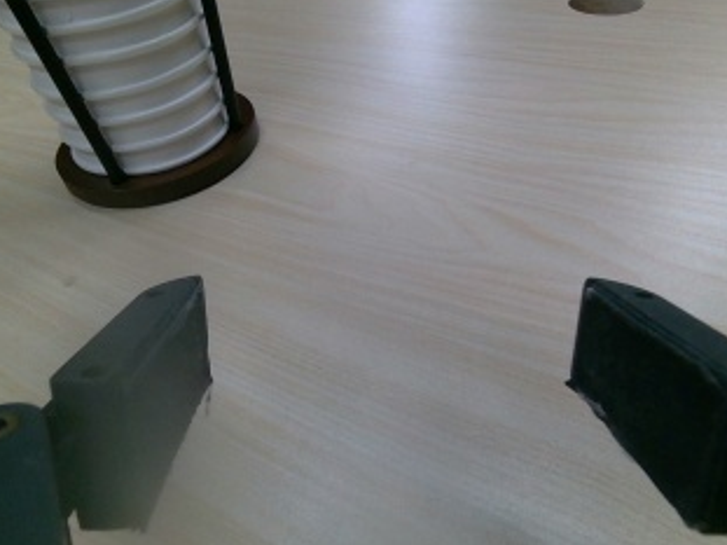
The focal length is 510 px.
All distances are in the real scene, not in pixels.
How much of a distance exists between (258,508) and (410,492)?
1.64 inches

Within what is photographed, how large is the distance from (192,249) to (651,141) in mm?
216

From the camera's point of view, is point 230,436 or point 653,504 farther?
point 230,436

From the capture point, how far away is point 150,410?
72mm

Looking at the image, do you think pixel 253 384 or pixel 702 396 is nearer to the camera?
pixel 702 396

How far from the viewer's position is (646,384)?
8.1cm

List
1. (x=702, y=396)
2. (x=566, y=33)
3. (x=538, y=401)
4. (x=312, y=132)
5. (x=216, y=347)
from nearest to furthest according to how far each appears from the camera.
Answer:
(x=702, y=396)
(x=538, y=401)
(x=216, y=347)
(x=312, y=132)
(x=566, y=33)

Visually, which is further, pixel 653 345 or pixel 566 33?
pixel 566 33

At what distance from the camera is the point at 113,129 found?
8.77 inches

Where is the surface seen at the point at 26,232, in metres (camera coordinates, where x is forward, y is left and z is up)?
(0.235, 0.160, 0.019)

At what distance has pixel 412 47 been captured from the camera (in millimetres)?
340

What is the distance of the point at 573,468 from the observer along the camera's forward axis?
5.47 inches

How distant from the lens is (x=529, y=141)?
251 millimetres

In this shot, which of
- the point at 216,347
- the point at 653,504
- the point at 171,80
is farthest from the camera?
the point at 171,80

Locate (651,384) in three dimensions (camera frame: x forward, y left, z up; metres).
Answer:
(0.080, -0.045, -0.017)

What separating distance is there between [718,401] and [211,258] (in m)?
0.182

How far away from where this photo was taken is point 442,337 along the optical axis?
173mm

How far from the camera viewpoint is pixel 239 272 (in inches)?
8.02

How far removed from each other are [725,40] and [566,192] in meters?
0.185

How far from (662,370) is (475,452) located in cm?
7.7

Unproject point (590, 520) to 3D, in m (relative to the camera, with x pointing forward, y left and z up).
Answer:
(0.130, -0.057, -0.063)

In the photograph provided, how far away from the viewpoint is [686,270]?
18.5 cm

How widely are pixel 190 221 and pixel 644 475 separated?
196 millimetres
